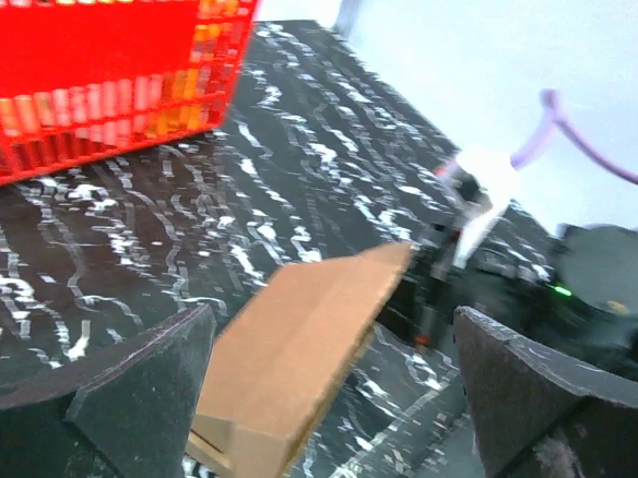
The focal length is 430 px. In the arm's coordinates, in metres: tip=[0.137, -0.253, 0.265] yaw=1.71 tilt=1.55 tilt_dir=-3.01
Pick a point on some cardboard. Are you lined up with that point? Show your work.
Cardboard: at (283, 357)
Going straight down, the gripper lands at: (265, 425)
Error right in the picture ≈ 0.009 m
Error up in the picture ≈ 0.049 m
Picture right, in the arm's axes = (cos(yaw), sin(yaw)) = (cos(1.71), sin(1.71)) = (-0.139, 0.990)
Picture up, in the arm's axes = (-sin(yaw), cos(yaw)) = (-0.990, -0.139)
Move = error right × picture right + error up × picture up = 0.009 × (-0.139, 0.990) + 0.049 × (-0.990, -0.139) = (-0.050, 0.002) m
Goal = tip + move = (0.137, -0.253) + (-0.050, 0.002) = (0.087, -0.251) m
Length of the move = √((-0.050)² + 0.002²) = 0.050 m
Lined up (within 0.02 m)? 0.050 ≥ 0.02, so no
